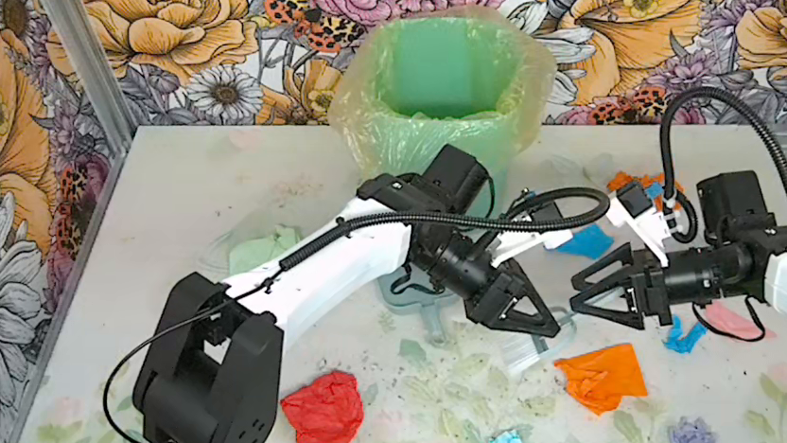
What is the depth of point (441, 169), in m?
0.748
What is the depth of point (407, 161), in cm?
87.6
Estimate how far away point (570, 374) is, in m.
0.935
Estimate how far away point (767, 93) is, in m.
1.236
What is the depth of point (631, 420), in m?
0.912
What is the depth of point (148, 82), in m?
1.186
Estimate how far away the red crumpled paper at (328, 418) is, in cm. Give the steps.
Edge pixels: (295, 432), (362, 404)
Real span ~ 8.7 cm
Span in pixels = sqrt((362 - 295)**2 + (432 - 404)**2) = 73 px
Focal length ~ 720 px
Distance from the camera = focal length * real span / span in pixels = 720 * 8.7 / 73 = 85.8 cm
